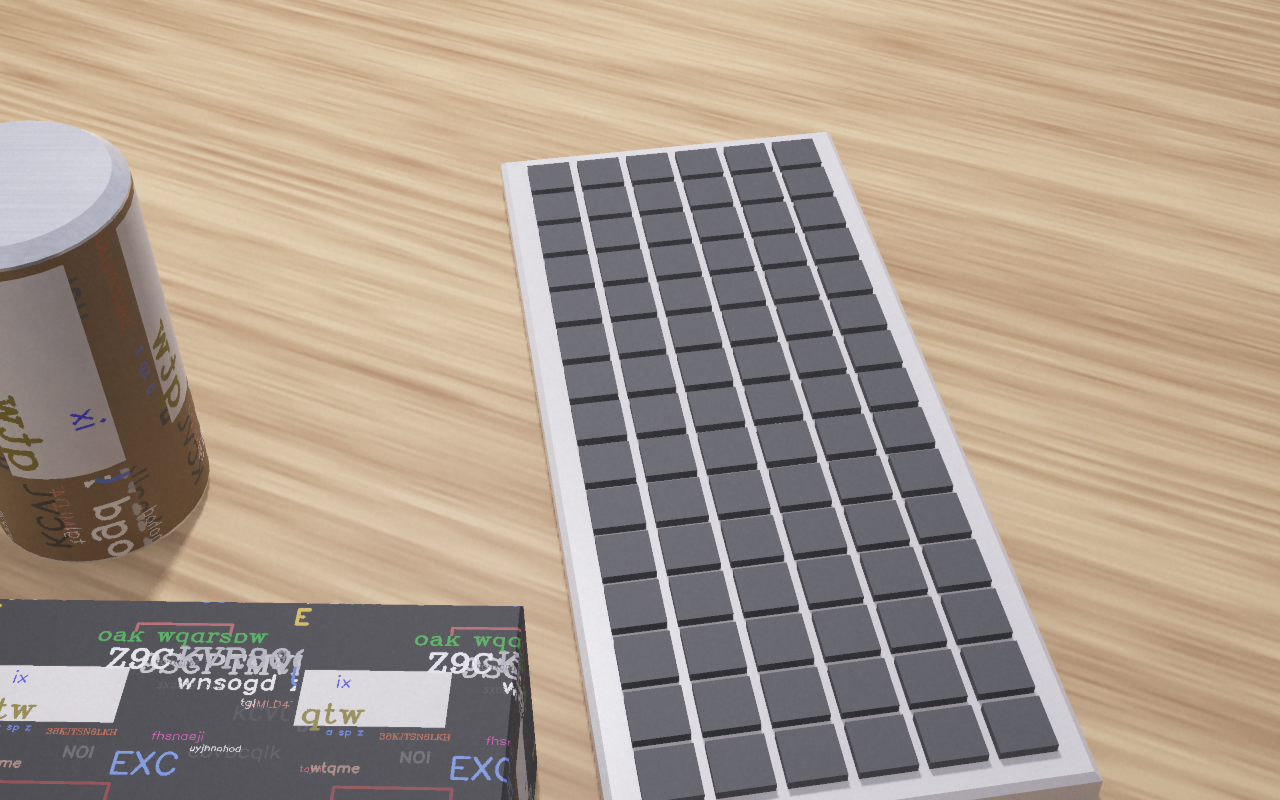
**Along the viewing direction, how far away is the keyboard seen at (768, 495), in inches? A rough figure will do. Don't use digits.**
Twenty inches.

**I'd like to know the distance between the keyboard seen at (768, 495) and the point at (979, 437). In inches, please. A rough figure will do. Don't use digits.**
Three inches.

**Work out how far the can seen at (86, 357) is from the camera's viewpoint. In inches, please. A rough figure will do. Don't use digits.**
Seventeen inches.

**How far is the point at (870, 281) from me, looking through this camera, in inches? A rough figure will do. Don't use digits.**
Twenty-two inches.

